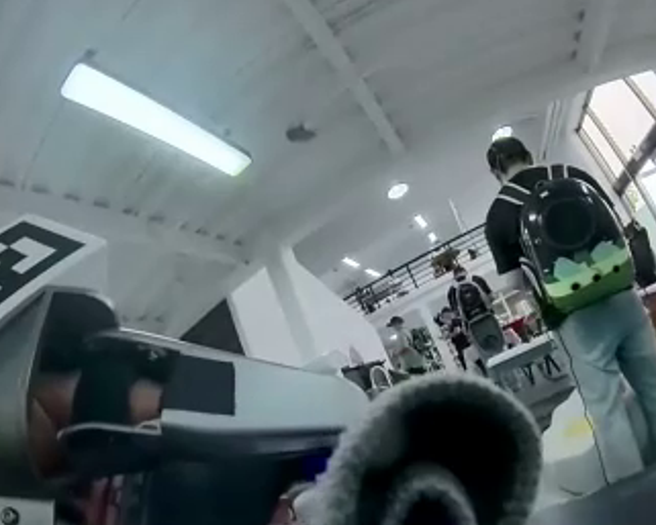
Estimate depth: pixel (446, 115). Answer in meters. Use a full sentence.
Looking through the camera, pixel (446, 115) is about 2.71 m away.
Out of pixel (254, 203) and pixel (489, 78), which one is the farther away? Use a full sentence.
Of the two, pixel (254, 203) and pixel (489, 78), the farther is pixel (254, 203).
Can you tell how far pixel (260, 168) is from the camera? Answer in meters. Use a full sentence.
From the lens, pixel (260, 168) is about 2.75 m away.
